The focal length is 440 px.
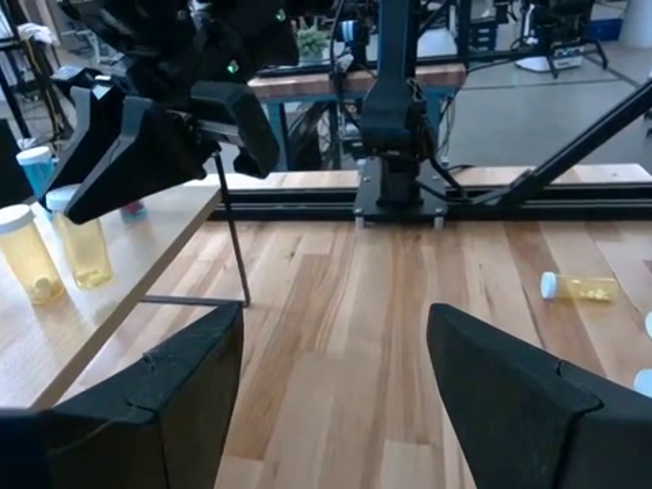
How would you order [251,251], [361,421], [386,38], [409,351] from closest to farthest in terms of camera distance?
[361,421] < [409,351] < [386,38] < [251,251]

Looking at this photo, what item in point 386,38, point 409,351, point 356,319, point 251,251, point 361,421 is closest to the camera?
point 361,421

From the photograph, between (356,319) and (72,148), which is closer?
(72,148)

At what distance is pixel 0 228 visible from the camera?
254 mm

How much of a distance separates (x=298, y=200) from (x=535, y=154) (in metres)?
2.45

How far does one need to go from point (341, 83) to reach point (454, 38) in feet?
1.61

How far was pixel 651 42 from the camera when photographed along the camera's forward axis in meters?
4.25

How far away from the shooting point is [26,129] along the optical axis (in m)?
3.62

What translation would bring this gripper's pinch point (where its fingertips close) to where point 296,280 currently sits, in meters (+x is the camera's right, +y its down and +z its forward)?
(-0.040, 0.023, 0.412)

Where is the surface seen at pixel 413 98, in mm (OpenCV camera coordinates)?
(106, -178, 544)

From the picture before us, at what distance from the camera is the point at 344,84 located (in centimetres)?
151.7

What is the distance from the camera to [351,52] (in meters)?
1.49

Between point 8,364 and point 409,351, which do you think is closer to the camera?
point 8,364

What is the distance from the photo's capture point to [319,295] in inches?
19.47

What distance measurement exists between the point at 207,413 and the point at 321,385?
1.062 feet

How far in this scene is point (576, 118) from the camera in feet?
10.62

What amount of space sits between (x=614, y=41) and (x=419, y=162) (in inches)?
207.12

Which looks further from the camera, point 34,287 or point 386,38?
point 386,38

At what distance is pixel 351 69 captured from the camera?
5.027ft

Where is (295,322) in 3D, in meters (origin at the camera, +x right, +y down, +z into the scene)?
(-0.033, 0.081, 0.457)

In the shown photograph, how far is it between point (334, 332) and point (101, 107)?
11.34 inches

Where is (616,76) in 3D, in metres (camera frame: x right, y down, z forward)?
(2.562, -1.485, 4.001)

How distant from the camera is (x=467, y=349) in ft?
0.29

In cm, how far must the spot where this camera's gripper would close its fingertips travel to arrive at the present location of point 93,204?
18.2

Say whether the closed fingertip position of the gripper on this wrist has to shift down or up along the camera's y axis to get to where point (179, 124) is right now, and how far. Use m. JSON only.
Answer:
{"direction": "up", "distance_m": 0.088}

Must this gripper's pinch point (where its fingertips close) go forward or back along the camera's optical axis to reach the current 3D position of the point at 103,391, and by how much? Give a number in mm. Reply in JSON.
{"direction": "back", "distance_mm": 49}

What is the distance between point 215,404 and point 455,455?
0.956 feet
